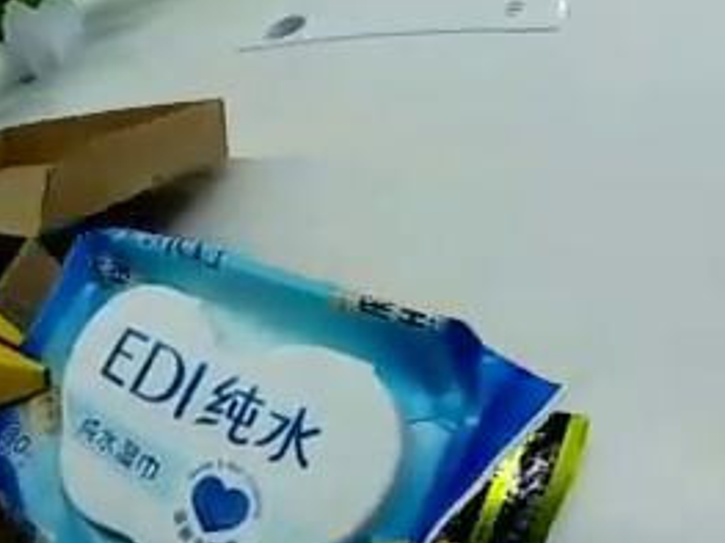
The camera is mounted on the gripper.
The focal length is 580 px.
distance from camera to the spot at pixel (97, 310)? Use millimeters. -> around 182 millimeters
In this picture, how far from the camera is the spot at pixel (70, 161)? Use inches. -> around 9.7 inches
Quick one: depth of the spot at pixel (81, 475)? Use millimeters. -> around 146 millimeters
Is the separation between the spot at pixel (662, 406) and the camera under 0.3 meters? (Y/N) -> Y
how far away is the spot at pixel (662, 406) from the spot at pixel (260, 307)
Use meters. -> around 0.152 meters
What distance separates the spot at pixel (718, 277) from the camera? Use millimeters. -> around 219 millimeters
